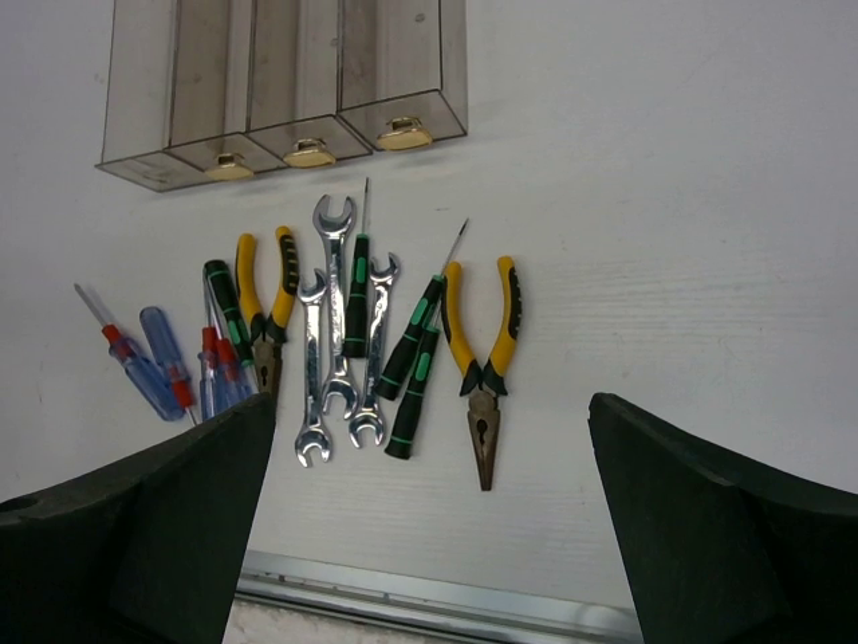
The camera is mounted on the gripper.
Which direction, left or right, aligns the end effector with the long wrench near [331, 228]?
Left.
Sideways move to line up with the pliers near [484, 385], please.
1.5 inches to the right.
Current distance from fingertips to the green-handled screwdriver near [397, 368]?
9.5 inches.
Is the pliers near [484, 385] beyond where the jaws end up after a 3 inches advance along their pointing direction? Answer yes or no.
Yes.
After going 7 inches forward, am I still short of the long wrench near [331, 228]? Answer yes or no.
Yes.
